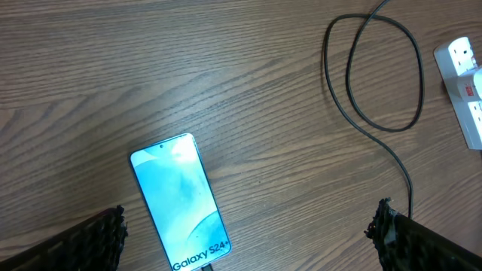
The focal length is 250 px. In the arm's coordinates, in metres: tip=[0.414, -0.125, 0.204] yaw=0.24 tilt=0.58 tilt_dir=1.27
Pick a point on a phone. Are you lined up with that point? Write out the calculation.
Phone: pixel (176, 192)
Going straight down, the gripper lands at: (185, 168)
Offset right in the picture ≈ -0.010 m
Offset up in the picture ≈ -0.027 m
Picture right, in the arm's axes = (cos(yaw), sin(yaw)) = (cos(0.24), sin(0.24)) = (0.971, 0.238)
Picture up, in the arm's axes = (-sin(yaw), cos(yaw)) = (-0.238, 0.971)
Move = offset right * picture right + offset up * picture up = -0.010 * (0.971, 0.238) + (-0.027) * (-0.238, 0.971) = (-0.003, -0.029) m
Target = tip + move = (0.414, -0.125) + (-0.003, -0.029) = (0.411, -0.154) m
Length of the move = sqrt((-0.003)^2 + (-0.029)^2) = 0.029 m
Lined up (within 0.02 m)? 0.029 >= 0.02, so no
